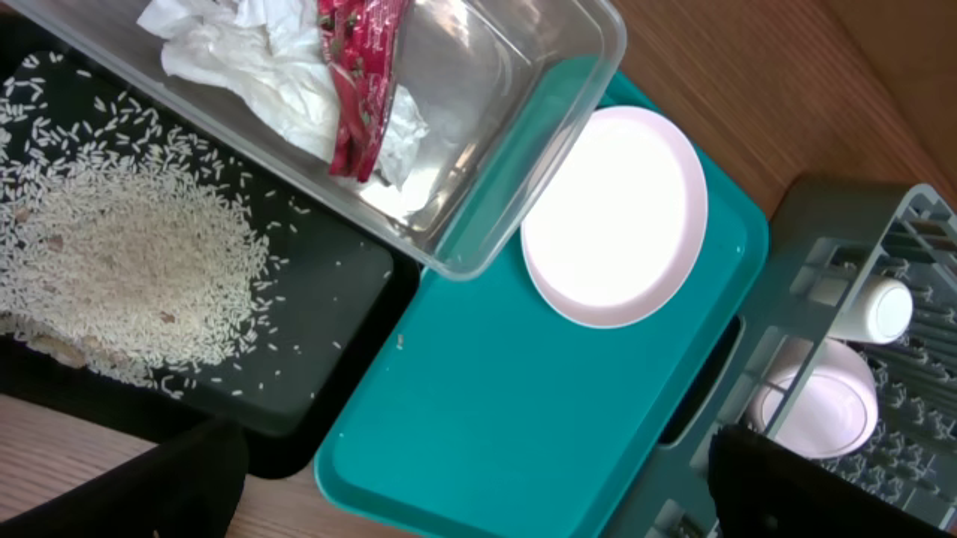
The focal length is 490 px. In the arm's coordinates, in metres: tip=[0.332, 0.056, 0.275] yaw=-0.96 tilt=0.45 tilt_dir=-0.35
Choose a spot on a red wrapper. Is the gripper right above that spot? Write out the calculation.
Red wrapper: pixel (361, 23)
Going straight down, the gripper lands at: (337, 242)
Error right in the image ~ 0.015 m
Error up in the image ~ 0.138 m
Image right, in the arm's axes = (cos(yaw), sin(yaw)) = (cos(-0.96), sin(-0.96)) = (0.574, -0.819)
Image up, in the arm's axes = (-sin(yaw), cos(yaw)) = (0.819, 0.574)
Move = error right * image right + error up * image up = 0.015 * (0.574, -0.819) + 0.138 * (0.819, 0.574) = (0.122, 0.067) m
New position = tip + move = (0.332, 0.056) + (0.122, 0.067) = (0.454, 0.123) m
Length of the move = sqrt(0.122**2 + 0.067**2) = 0.139 m
Lined up (within 0.02 m)? 0.139 >= 0.02, so no
